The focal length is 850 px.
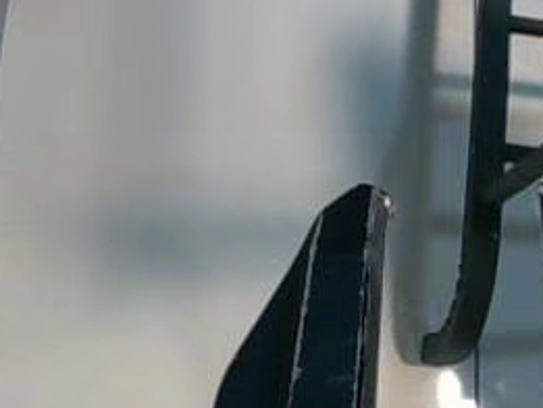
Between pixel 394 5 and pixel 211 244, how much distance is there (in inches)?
10.43

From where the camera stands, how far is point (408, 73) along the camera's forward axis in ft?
2.382

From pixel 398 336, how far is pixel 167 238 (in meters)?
0.194

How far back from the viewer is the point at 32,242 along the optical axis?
27.10 inches

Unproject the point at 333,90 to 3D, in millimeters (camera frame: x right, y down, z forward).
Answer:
(53, -96, 720)

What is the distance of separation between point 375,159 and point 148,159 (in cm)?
18.2

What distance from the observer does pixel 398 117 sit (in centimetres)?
71.4

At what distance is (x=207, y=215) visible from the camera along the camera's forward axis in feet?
2.267

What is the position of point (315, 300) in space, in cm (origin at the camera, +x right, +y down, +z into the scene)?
(0.4, 0.9, 8.5)

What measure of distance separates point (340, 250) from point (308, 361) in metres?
0.016

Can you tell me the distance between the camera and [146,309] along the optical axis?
2.215ft

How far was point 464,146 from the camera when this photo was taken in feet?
2.325

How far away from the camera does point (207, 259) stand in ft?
2.241

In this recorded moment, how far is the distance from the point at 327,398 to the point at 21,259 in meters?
0.639

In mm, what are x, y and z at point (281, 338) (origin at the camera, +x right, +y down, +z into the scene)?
(1, 12, 82)

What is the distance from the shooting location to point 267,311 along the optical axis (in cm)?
8.7

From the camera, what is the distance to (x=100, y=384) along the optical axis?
66.4cm
